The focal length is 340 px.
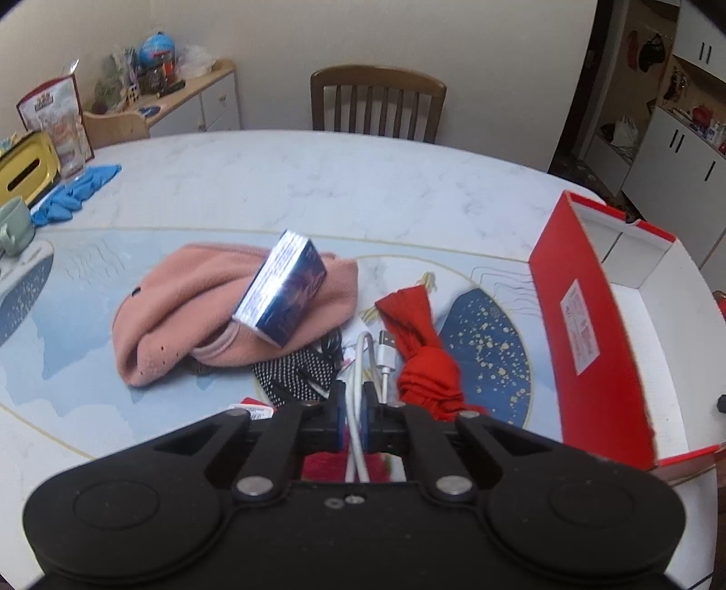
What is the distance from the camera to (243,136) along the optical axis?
54.4cm

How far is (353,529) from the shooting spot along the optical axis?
0.049m

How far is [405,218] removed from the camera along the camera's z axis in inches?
15.84

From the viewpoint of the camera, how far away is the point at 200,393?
0.247 m

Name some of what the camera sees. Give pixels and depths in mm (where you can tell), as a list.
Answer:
- white USB cable (363,359)
- blue box (284,290): 223 mm
- pink hat (190,308): 250 mm
- knotted red cloth (426,362): 229 mm

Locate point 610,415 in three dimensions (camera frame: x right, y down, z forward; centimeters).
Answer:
(17.1, 7.1, 17.5)

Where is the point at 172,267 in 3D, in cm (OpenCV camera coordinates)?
(-17.4, -4.0, 28.2)

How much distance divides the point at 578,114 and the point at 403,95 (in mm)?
2336

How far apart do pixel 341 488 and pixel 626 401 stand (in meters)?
0.201

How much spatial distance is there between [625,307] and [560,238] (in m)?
0.168

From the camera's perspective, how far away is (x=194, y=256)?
29.3cm

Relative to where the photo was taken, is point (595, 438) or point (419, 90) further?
point (419, 90)

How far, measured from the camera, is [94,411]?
22.1 centimetres

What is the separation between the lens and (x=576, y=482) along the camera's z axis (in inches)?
2.10

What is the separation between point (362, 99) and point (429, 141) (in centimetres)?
27.6

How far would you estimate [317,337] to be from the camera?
268mm

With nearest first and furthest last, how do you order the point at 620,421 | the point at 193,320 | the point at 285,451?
the point at 285,451 < the point at 620,421 < the point at 193,320

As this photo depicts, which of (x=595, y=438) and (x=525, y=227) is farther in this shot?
(x=525, y=227)
